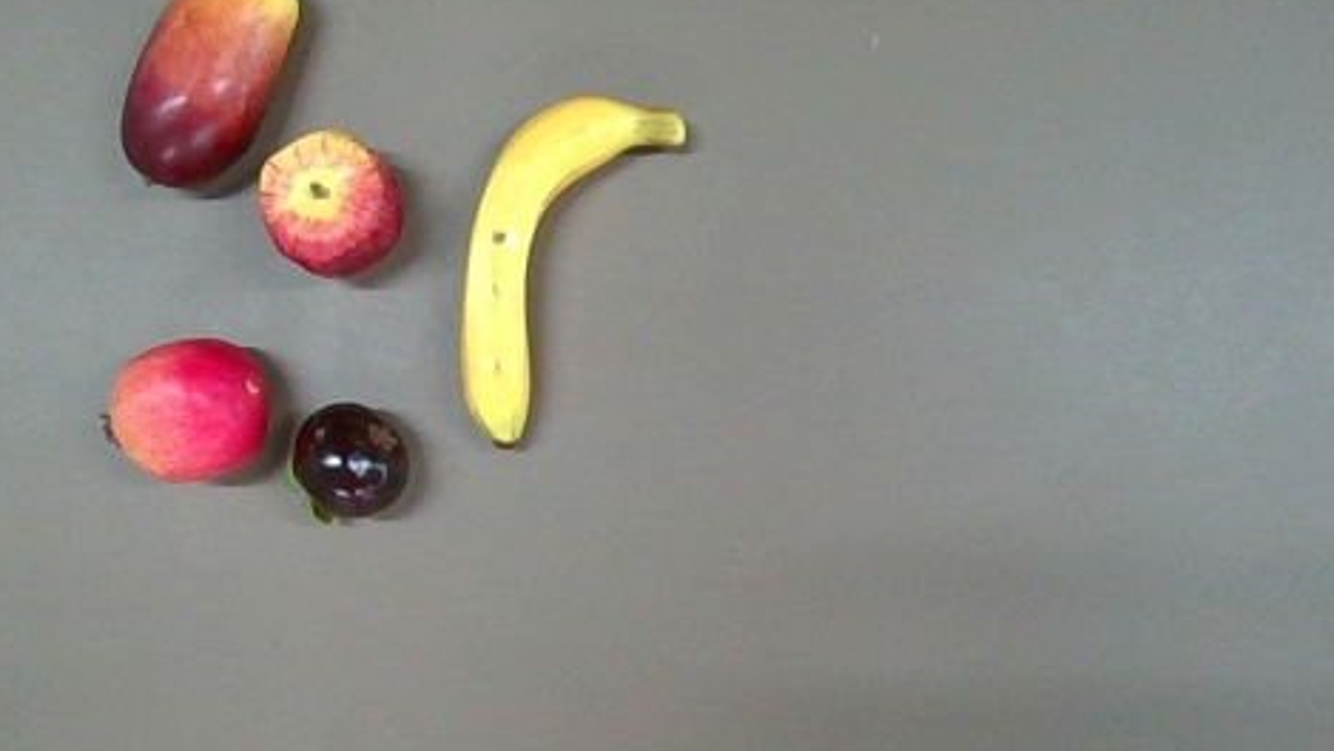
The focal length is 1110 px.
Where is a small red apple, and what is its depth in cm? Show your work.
Position in the image: (328, 194)
Edge pixels: (298, 138), (363, 268)
Size in pixels = √((363 - 298)² + (268 - 138)²) = 145 px
Physical size ≈ 6.8 cm
Distance = focal length · physical size / size in pixels = 1110 · 6.8 / 145 = 52.1 cm
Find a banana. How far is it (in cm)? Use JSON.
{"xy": [570, 137], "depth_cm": 55.4}
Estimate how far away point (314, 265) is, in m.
0.55
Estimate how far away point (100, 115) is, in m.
0.60
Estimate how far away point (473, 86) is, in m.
0.59
